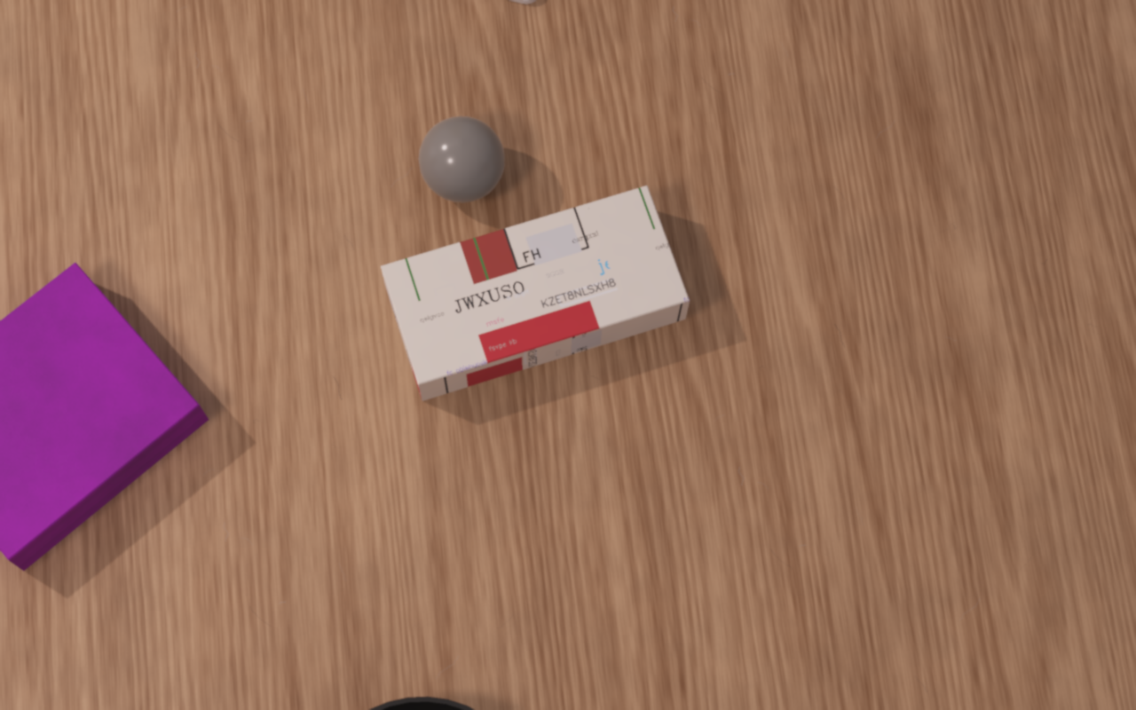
Input: The point at column 474, row 306 — depth?
Output: 1.20 metres
Input: What is the Euclidean distance between the ball at column 461, row 159 and the box at column 77, row 413?
Output: 0.29 metres
Input: Checking: how far is the point at column 92, row 357 from my camera right now?
Output: 1.19 metres
